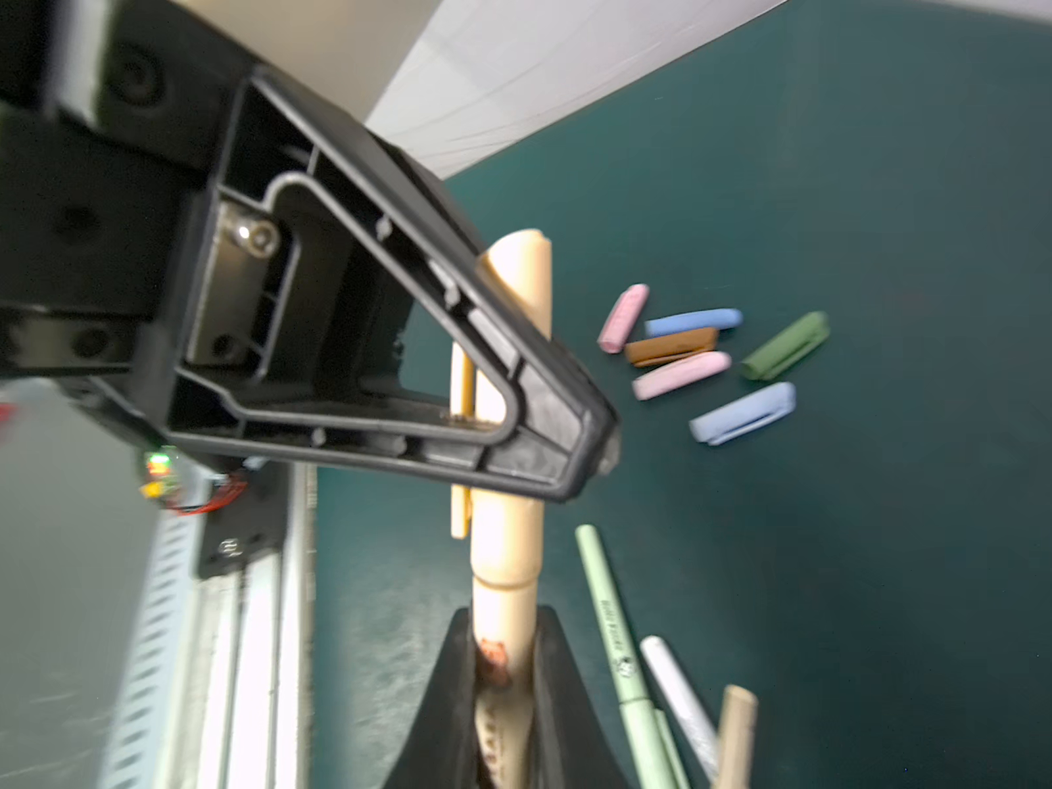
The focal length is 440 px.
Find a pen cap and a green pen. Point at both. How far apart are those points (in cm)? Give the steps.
Pen cap: pixel (804, 335), depth ≈ 27.7 cm
Green pen: pixel (624, 672), depth ≈ 20.6 cm
Difference across the image ≈ 20.1 cm
Depth difference = 27.7 - 20.6 = 7.1 cm
Distance = √(difference across the image² + depth difference²) = √(20.1² + 7.1²) = 21.3 cm
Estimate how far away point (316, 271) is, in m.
0.088
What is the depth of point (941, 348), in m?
0.258
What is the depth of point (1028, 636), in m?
0.183
